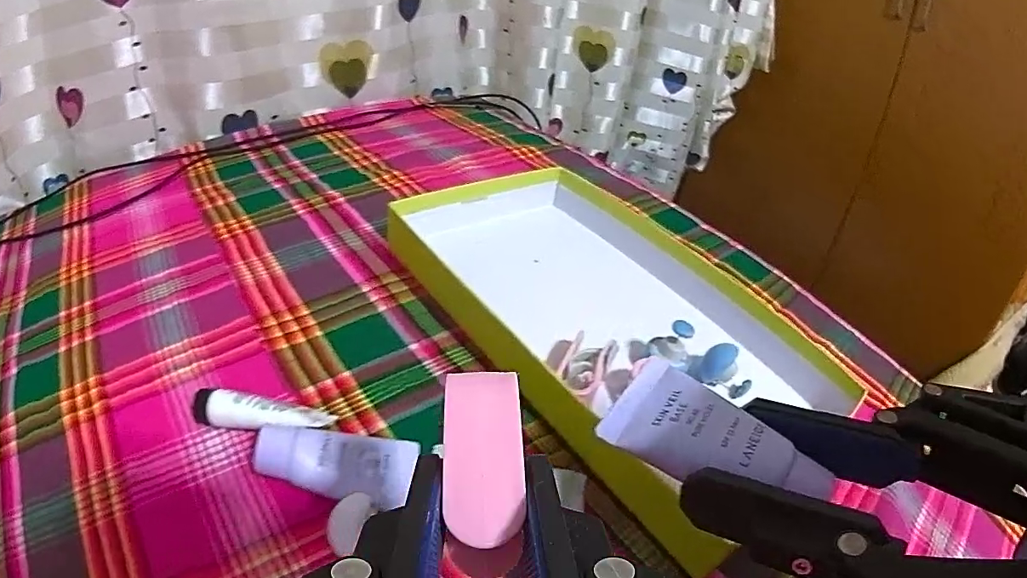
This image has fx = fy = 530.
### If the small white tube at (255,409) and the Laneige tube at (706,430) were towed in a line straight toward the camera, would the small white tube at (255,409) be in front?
No.

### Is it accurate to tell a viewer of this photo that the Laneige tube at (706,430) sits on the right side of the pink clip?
Yes.

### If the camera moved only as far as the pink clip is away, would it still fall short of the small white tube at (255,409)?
Yes.

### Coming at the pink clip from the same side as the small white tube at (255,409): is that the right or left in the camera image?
Left.

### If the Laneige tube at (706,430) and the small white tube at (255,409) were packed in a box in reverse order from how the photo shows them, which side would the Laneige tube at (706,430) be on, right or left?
Left.

